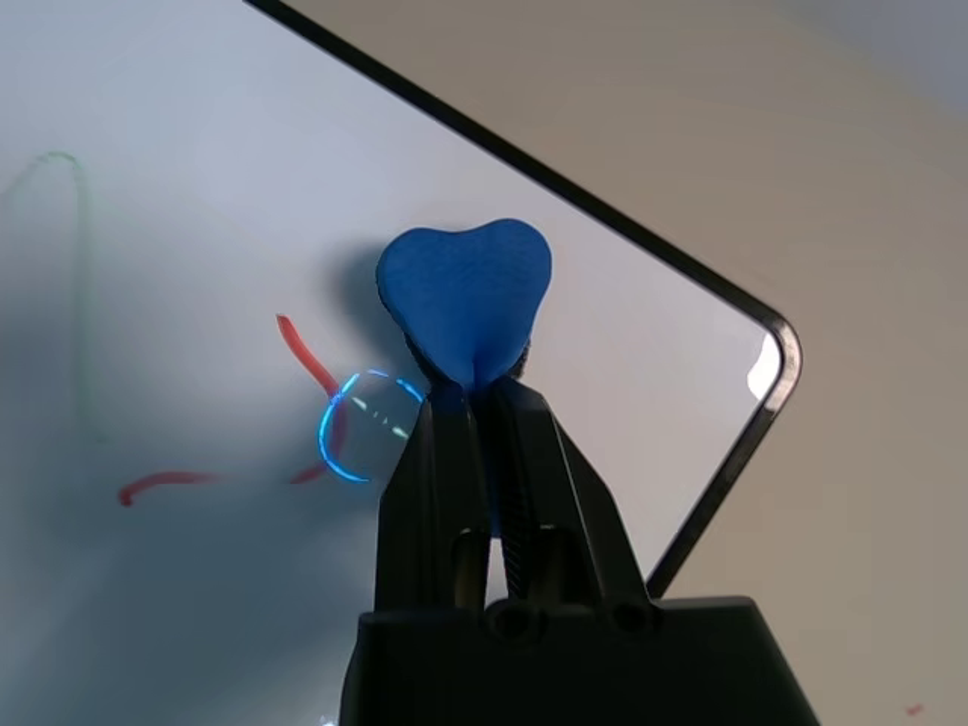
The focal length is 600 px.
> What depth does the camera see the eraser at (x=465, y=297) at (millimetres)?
134
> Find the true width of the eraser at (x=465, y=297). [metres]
0.035
